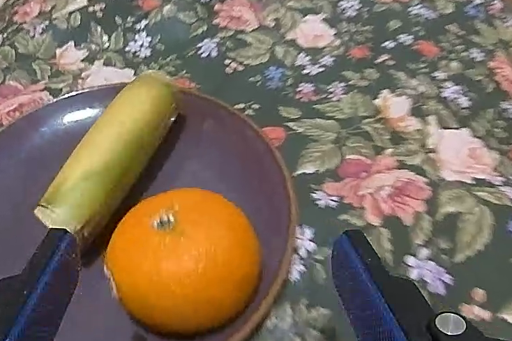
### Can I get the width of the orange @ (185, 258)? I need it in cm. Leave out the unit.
5.9

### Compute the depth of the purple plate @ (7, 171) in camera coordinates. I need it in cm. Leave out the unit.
24.4

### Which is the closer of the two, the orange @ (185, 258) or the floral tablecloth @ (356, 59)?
orange

